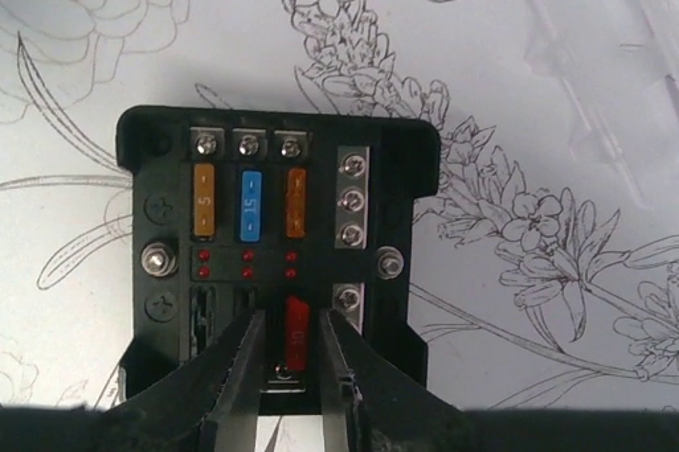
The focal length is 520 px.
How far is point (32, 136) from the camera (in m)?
0.163
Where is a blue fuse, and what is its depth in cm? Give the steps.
Pixel: (252, 177)
Opposite edges: (249, 242), (251, 171)
Size in the image = √((251 − 249)² + (242 − 171)²) = 71 px
True size ≈ 2.1 cm
Depth = focal length × true size ÷ size in the image = 520 × 2.1 ÷ 71 = 15.4 cm
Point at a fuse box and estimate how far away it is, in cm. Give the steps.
Pixel: (278, 213)
Opposite edges: (264, 412), (279, 113)
Size in the image = √((279 − 264)² + (412 − 113)²) = 299 px
True size ≈ 9.2 cm
Depth = focal length × true size ÷ size in the image = 520 × 9.2 ÷ 299 = 16.0 cm
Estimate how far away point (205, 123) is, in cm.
15.1
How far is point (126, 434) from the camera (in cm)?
4.1
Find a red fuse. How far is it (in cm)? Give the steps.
Pixel: (297, 308)
Opposite edges: (297, 298), (297, 370)
Size in the image = 370 − 298 = 72 px
True size ≈ 2.3 cm
Depth = focal length × true size ÷ size in the image = 520 × 2.3 ÷ 72 = 16.6 cm
